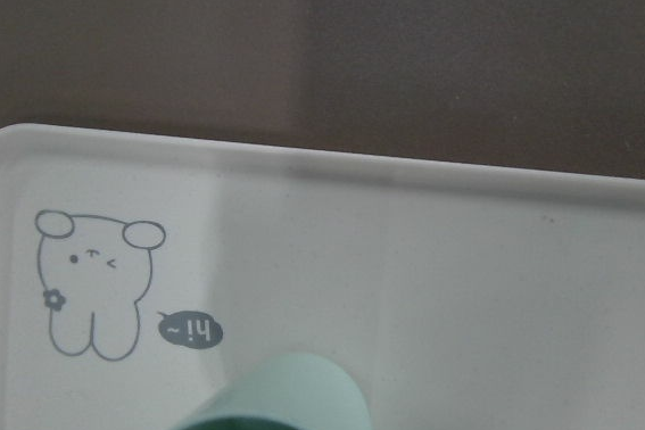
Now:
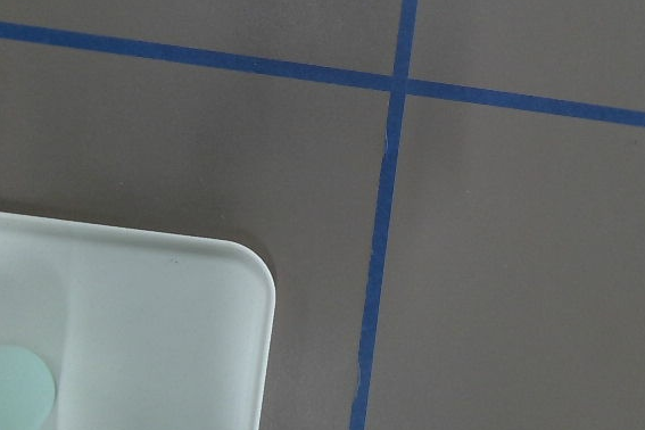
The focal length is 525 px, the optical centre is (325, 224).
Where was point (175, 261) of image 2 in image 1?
[549, 218]
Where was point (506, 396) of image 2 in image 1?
out of view
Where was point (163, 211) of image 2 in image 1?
[525, 138]
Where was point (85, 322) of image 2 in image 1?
[406, 316]
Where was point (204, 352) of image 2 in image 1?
[596, 366]
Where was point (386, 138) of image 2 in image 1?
out of view
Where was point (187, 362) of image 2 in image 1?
[567, 381]
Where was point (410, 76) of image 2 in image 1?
out of view
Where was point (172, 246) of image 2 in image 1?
[544, 194]
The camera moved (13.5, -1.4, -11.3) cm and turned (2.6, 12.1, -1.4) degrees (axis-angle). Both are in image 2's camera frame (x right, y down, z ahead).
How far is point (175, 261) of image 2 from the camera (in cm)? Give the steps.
Match in image 1: (549, 218)
Lens distortion: small
With the camera's turn undone = (549, 218) rotated by (-2.6, -12.1, 1.4) degrees = (427, 245)
Parallax in x = 427 - 175 = 252 px
Pixels from centre = 427 - 325 = 102 px
Depth = (focal length * move right - pixels from centre * move ahead) / parallax = (525 * 13.5 - 102 * (-11.3)) / 252 = (7087.5 - (-1152.6)) / 252 = 8240.1 / 252 = 32.7 cm
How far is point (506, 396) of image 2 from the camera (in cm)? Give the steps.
Match in image 1: out of view, so can't triangulate
Estimated depth: about 34.8 cm
